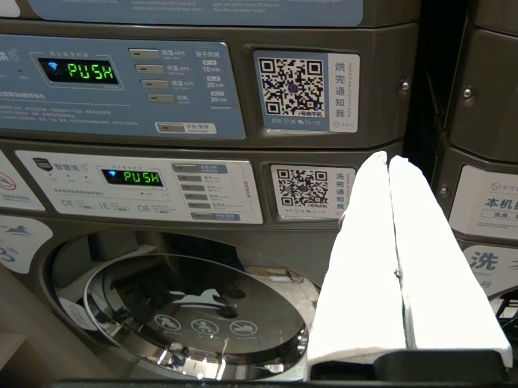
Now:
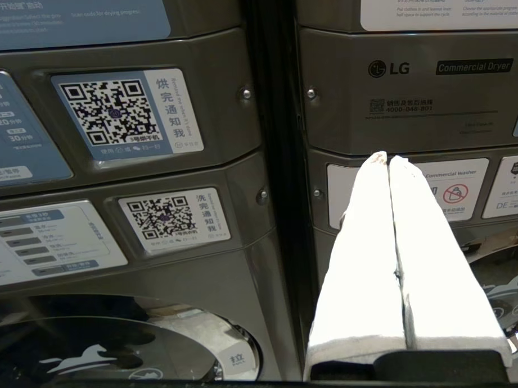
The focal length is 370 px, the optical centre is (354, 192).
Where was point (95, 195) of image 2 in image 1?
[255, 157]
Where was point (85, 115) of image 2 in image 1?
[269, 86]
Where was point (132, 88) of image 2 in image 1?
[314, 67]
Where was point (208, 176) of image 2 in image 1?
[352, 157]
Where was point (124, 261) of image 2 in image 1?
[260, 220]
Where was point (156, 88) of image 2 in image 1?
[333, 70]
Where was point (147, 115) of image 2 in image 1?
[318, 93]
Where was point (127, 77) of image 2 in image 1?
[313, 58]
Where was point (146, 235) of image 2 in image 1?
[283, 201]
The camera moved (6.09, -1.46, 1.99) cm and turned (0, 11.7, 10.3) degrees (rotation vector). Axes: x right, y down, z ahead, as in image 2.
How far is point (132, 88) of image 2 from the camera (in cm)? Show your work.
In image 1: (314, 67)
Lens distortion: small
Without the rotation = (314, 67) rotated by (0, -11.7, -10.3) degrees = (212, 77)
Parallax in x = 212 − 132 = 80 px
Pixels from centre = 212 − 354 = -142 px
Depth = (focal length × move right − pixels from centre × move ahead) ÷ parallax = (370 × 6.09 − (-142) × 1.99) ÷ 80 = (2253.3 − (-282.58)) ÷ 80 = 2535.88 ÷ 80 = 31.7 cm
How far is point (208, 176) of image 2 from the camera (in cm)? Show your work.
In image 1: (352, 157)
Lens distortion: small
Without the rotation = (352, 157) rotated by (0, -11.7, -10.3) degrees = (269, 164)
Parallax in x = 269 − 208 = 61 px
Pixels from centre = 269 − 354 = -85 px
Depth = (focal length × move right − pixels from centre × move ahead) ÷ parallax = (370 × 6.09 − (-85) × 1.99) ÷ 61 = (2253.3 − (-169.15)) ÷ 61 = 2422.45 ÷ 61 = 39.7 cm
